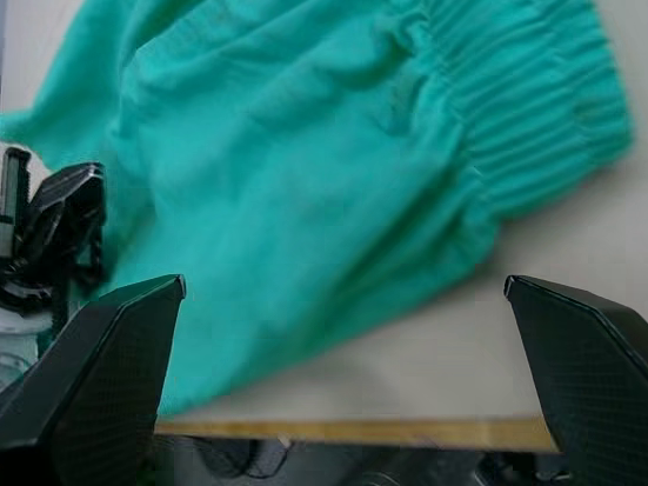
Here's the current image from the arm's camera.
> Tell me the distance from the viewpoint to the surface at (166, 130).
Options: 83.5 cm | 41.9 cm | 10.5 cm | 21.0 cm
21.0 cm
> Can you measure the surface at (35, 248) to the surface at (418, 272)?
Options: 20.5 cm | 39.8 cm
20.5 cm
> Ranking the surface at (95, 11) and the surface at (418, 272) by distance from the camera, which comes out farther?
Options: the surface at (95, 11) | the surface at (418, 272)
the surface at (95, 11)
> Find the distance between the surface at (35, 248) and the camera.
Options: 42.5 cm | 78.5 cm | 23.0 cm
23.0 cm
> is the camera less than 20 cm away from the surface at (1, 330)
Options: Yes | No
No
> Compute the norm of the vector from the surface at (1, 330) to the surface at (95, 11).
Options: 18.4 cm | 8.5 cm | 87.0 cm | 40.0 cm
18.4 cm
